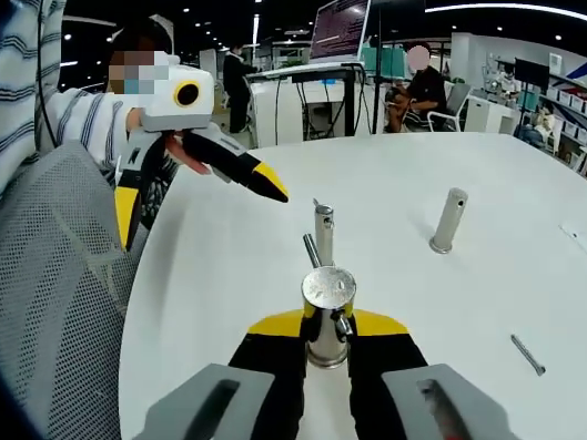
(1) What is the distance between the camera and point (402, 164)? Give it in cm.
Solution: ~37.3 centimeters
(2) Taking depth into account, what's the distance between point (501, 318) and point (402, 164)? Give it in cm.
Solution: ~30.9 centimeters
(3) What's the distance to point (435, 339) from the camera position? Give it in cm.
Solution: ~13.2 centimeters
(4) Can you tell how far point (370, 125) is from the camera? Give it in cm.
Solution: ~185.4 centimeters
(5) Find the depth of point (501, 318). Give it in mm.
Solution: ~125 millimeters
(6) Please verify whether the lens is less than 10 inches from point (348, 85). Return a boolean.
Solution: false
